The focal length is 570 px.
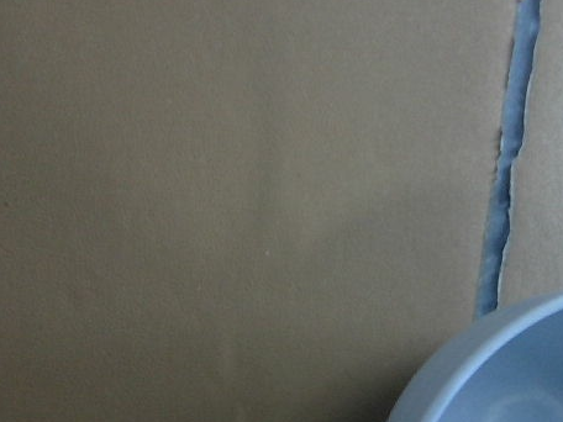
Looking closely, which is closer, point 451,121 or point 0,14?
point 0,14

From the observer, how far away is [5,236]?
166 mm

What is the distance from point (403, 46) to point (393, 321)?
0.091 metres

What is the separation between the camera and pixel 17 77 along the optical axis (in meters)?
0.168

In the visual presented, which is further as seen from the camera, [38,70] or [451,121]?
[451,121]

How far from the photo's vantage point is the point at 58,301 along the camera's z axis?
0.552 feet

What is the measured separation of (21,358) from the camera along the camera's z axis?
0.166 m

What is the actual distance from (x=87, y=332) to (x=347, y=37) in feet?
0.397

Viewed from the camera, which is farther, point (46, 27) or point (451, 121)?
point (451, 121)

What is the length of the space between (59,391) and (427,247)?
121mm

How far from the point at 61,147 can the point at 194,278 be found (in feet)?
0.177

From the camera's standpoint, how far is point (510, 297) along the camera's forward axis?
0.194m

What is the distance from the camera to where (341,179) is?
0.184 meters

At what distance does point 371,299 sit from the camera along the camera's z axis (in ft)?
0.607

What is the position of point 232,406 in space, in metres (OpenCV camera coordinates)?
(-0.015, 0.060, 0.176)

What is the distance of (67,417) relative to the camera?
168 mm

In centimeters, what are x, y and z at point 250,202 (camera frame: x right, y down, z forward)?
(-1.0, -0.2, 17.9)

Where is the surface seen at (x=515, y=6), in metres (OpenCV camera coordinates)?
(0.081, -0.071, 0.196)

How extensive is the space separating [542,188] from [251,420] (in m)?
0.126

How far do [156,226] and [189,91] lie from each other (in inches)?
1.65

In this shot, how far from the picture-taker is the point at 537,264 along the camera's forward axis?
196 mm
